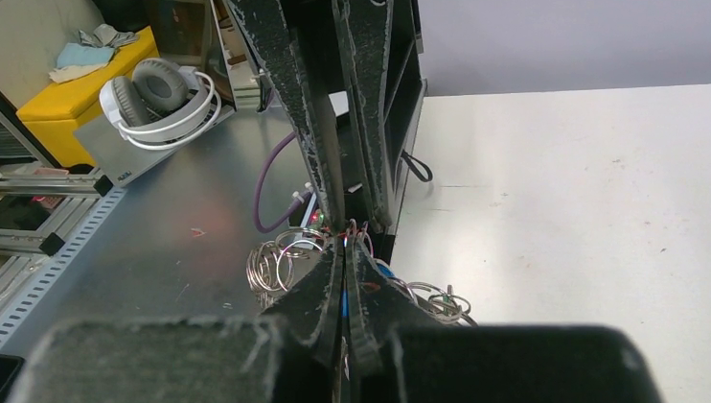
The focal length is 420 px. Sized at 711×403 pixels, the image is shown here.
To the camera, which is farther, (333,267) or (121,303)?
(121,303)

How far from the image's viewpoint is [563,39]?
635 millimetres

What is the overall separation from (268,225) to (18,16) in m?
2.401

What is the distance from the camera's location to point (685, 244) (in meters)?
0.412

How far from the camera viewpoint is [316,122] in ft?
0.470

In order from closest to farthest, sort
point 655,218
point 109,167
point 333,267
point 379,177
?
point 333,267 → point 379,177 → point 655,218 → point 109,167

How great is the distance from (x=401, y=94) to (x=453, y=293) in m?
0.294

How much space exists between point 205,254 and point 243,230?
0.057 metres

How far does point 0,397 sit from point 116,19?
2.623 meters

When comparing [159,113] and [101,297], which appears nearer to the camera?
[101,297]

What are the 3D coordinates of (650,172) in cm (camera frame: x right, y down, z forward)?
(34.4, -3.4, 48.3)

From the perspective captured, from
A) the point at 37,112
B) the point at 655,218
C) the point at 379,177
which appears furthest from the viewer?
the point at 37,112

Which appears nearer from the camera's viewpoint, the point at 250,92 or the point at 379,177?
the point at 379,177

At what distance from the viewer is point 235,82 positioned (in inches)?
29.54

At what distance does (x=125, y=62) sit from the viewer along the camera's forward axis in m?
2.216

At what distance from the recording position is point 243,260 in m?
0.515

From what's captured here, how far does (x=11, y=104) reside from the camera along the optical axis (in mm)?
2056

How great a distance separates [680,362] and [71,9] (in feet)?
9.797

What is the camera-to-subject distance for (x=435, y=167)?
560mm

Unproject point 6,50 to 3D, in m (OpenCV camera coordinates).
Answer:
(-1.744, -0.753, 2.009)

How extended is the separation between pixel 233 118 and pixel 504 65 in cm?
48.8

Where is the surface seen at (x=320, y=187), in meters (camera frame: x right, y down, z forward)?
(-0.013, -0.005, 0.149)

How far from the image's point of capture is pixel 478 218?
1.597 ft
